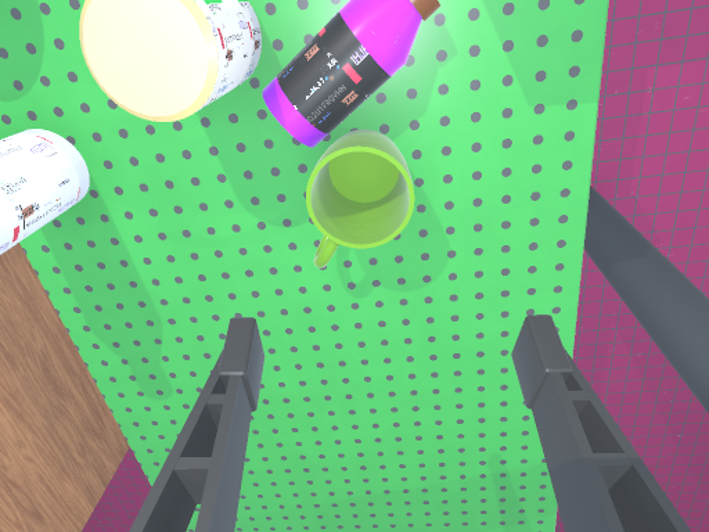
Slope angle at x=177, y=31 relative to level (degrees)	0
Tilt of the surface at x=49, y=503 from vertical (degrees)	0
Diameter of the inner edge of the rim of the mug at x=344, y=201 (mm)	68
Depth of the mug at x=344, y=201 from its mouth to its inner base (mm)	65
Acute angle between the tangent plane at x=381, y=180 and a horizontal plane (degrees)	0
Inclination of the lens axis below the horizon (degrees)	60
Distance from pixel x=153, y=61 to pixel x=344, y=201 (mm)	178
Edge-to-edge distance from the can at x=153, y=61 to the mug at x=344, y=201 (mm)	73
